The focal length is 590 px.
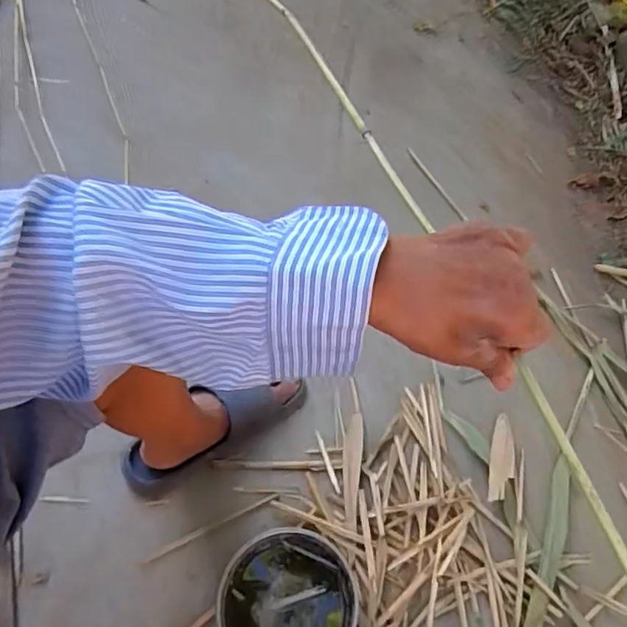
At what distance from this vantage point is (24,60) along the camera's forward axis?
120.9cm

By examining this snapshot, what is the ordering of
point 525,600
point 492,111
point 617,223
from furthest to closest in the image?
point 492,111 > point 617,223 > point 525,600

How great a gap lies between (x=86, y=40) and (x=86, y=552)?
98.0 cm

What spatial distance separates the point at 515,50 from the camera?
123.1cm

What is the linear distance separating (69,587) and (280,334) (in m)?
0.603

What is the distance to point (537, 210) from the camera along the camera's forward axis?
1.059m

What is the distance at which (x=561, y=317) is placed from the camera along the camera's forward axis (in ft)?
3.073

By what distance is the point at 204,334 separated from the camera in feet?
1.118

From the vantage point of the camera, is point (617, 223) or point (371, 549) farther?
point (617, 223)

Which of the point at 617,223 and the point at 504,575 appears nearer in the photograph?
the point at 504,575

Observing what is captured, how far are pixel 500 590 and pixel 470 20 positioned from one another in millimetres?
1140

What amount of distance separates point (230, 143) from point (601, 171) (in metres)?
0.739

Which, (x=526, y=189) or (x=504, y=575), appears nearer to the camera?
(x=504, y=575)

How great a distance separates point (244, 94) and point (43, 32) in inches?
16.59

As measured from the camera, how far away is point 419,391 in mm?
893

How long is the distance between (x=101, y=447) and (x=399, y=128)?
794 millimetres

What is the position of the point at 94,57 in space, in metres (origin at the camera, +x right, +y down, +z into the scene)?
(-0.438, -0.513, 1.189)

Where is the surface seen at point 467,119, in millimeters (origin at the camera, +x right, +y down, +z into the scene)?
(300, -376, 1133)

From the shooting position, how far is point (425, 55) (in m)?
1.251

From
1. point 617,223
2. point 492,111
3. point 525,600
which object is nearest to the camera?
point 525,600

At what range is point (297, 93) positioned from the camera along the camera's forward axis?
1195 millimetres

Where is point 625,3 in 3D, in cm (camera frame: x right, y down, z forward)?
(64.6, -64.0, 120.4)

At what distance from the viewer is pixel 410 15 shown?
129.5cm
